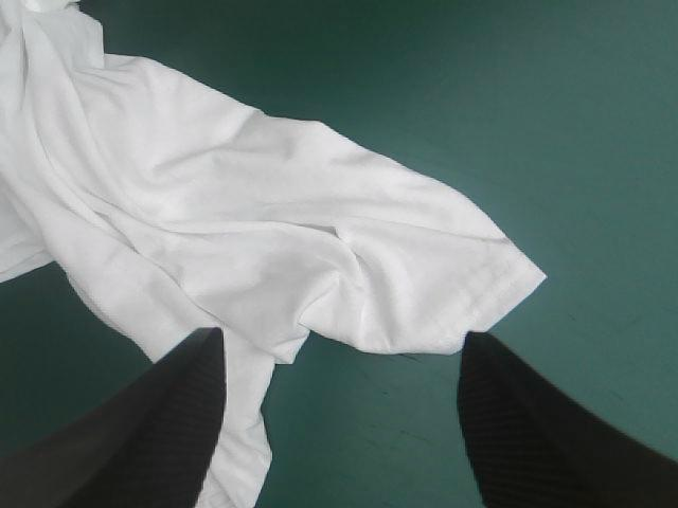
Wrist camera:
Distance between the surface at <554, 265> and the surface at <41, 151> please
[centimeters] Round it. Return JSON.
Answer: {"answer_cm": 32}
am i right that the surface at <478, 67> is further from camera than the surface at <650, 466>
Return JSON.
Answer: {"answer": true}
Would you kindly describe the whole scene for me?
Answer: A piece of white fabric lies loosely crumpled and folded on a plain dark green surface, running out of view at the left and bottom edges. Two black gripper fingers reach in from the lower left and lower right corners.
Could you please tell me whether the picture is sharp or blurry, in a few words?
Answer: Fairly sharp overall
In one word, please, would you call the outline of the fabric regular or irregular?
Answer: Irregular
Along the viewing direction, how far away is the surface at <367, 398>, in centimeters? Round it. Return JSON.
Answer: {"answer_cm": 32}
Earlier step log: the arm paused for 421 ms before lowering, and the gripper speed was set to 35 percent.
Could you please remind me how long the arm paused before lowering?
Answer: The arm paused for 421 ms before lowering.
